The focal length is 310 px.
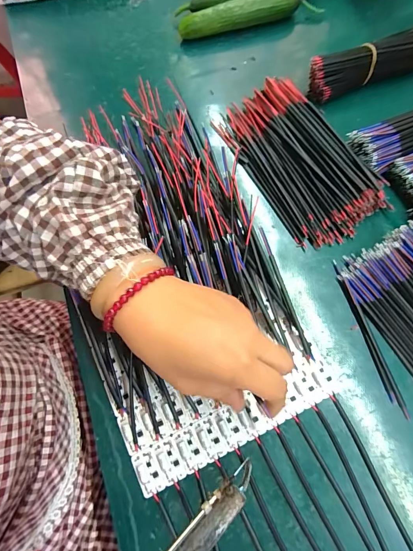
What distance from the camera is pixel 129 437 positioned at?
27.1 centimetres

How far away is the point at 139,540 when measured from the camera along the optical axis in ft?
0.822

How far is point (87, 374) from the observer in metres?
0.293

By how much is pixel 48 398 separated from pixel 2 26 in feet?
4.428

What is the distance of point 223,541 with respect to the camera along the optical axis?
0.251 metres

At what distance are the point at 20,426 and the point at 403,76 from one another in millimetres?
571

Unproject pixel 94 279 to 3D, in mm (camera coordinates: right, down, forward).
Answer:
(-73, 2, 199)

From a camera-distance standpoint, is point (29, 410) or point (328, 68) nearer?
point (29, 410)

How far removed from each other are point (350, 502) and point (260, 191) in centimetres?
30.8

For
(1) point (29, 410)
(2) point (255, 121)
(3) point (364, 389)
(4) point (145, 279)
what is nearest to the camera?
(4) point (145, 279)

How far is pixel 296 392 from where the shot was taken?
28.3 cm

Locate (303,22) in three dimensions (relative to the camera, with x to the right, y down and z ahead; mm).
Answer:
(139, -361, 435)

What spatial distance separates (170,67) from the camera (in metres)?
0.428

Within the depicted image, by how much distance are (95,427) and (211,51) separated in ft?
1.614

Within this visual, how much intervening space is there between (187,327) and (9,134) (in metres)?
0.213

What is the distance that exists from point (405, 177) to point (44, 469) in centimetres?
48.0

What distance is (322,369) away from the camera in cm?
29.0

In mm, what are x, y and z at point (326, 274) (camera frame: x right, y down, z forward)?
(127, -1, 321)

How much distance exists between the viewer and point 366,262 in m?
0.306

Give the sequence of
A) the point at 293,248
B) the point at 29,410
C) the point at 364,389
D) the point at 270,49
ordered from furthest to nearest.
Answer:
the point at 270,49
the point at 293,248
the point at 364,389
the point at 29,410

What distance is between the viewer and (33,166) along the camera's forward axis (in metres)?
0.210

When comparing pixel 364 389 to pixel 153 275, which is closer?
pixel 153 275

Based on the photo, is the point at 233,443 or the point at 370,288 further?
the point at 370,288
